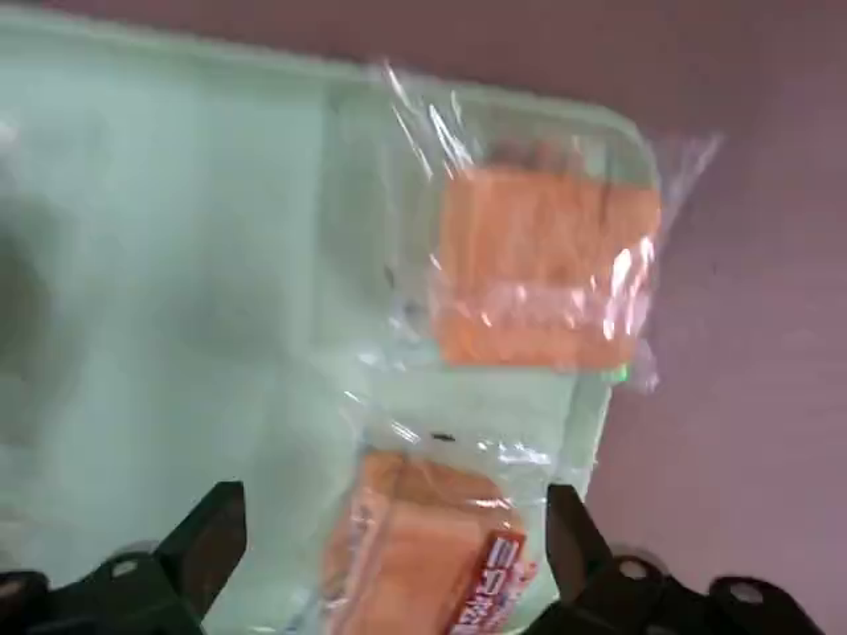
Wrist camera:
To bring the tool in line with the green tray located at [174, 303], nudge it left.
Lining the jaws up with the bread pack located at [437, 556] requires a translation of 1.2 cm right and 6.2 cm down.
The estimated depth of the green tray located at [174, 303] from the camera is 21.2 cm.
For the fingertips to be even with the bread pack located at [437, 556], the arm must advance 6.6 cm.
